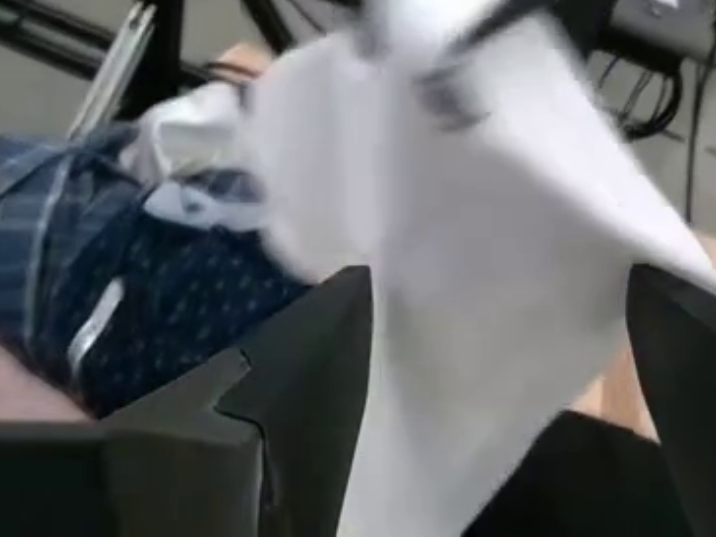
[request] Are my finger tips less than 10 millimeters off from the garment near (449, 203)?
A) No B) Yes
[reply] A
